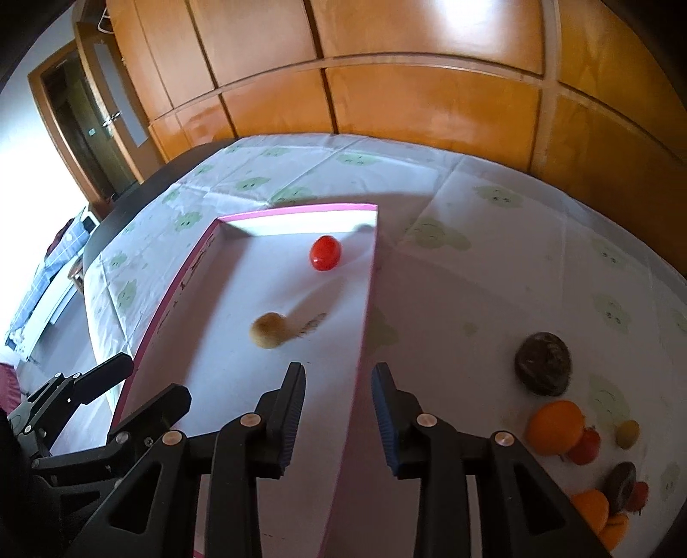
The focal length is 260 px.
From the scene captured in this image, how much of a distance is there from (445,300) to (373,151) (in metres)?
0.286

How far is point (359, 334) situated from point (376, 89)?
1.349 feet

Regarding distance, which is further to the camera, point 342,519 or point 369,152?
point 369,152

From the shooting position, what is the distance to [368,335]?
18.9cm

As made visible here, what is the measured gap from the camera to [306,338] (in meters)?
0.193

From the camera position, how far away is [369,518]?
0.116 meters

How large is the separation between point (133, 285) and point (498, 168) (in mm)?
549

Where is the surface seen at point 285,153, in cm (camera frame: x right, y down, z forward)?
(-9.5, -26.3, 41.8)

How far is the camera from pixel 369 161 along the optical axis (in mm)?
341

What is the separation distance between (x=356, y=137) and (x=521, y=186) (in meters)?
0.292

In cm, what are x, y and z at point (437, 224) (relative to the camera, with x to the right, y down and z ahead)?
(10.0, -7.6, 24.5)

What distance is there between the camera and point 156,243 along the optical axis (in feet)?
1.126

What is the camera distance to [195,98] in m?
0.571

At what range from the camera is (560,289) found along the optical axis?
0.179 metres

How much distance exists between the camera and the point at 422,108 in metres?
0.325

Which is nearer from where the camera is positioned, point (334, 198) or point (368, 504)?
point (368, 504)

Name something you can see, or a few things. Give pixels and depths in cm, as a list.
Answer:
- dark round fruit (544,363): 13.2 cm

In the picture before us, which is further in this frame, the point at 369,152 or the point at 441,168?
the point at 369,152
